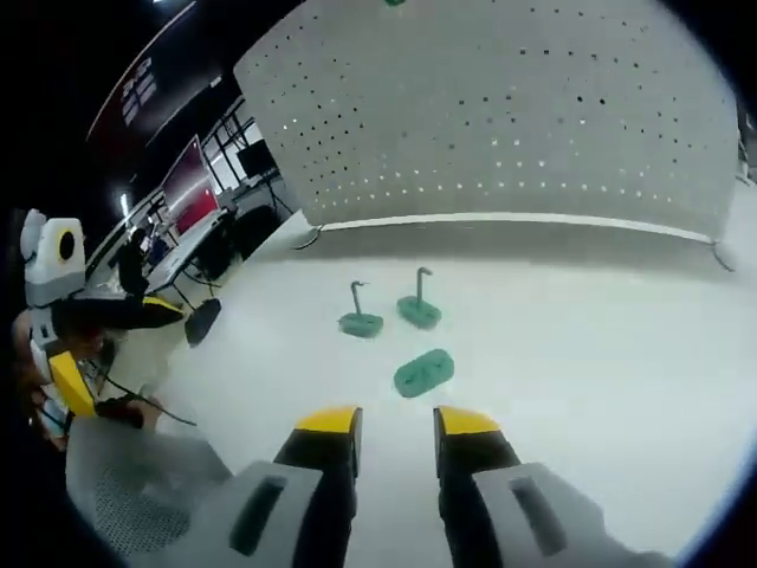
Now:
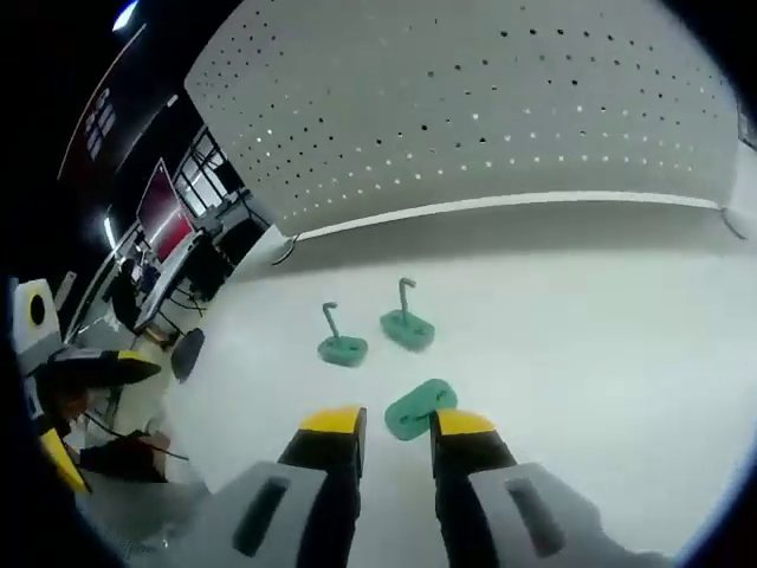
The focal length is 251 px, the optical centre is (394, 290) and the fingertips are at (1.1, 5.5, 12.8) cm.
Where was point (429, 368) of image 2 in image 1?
[435, 344]
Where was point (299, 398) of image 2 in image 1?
[313, 369]
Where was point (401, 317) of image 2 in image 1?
[415, 301]
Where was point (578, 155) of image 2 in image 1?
[579, 184]
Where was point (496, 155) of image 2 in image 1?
[508, 177]
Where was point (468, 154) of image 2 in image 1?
[485, 173]
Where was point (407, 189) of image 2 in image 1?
[429, 197]
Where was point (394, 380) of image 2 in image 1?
[403, 351]
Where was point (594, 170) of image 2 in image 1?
[593, 199]
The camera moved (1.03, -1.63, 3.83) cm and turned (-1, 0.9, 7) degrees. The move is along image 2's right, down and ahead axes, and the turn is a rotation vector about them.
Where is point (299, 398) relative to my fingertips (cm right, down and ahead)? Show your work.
In image 1: (313, 369)
Lens distortion: too large to triangulate
Depth by eye: about 18.3 cm
Right of the camera: about -7.8 cm
Down from the camera: about 8.9 cm
Offset = (right, down, depth) - fingertips = (-7.8, 8.9, 18.3) - (1.1, 5.5, 12.8) = (-8.9, 3.4, 5.5) cm
Would the fingertips close on that exact spot? no
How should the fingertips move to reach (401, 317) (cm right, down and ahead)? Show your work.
In image 1: (415, 301)
Lens distortion: small
Corrected for the turn = (415, 301) rotated by (1, -0.9, -7) degrees = (412, 294)
Shift in y = 294 - 317 = -23 px
Pixels from centre = 294 - 290 = 4 px
Depth = (focal length * move down - pixels from centre * move ahead) / shift = (251 * (-1.63) - 4 * 3.83) / (-23) = (-409.13 - 15.32) / (-23) = -424.45 / (-23) = 18.5 cm
Right of the camera = (x - centre x) * depth / focal length = (401 - 394) * 18.5 / 251 = 0.5 cm
Down from the camera = (y - centre y) * depth / focal length = (317 - 290) * 18.5 / 251 = 2.0 cm
Offset = (right, down, depth) - fingertips = (0.5, 2.0, 18.5) - (1.1, 5.5, 12.8) = (-0.6, -3.5, 5.7) cm
Would the fingertips close on that exact spot? no
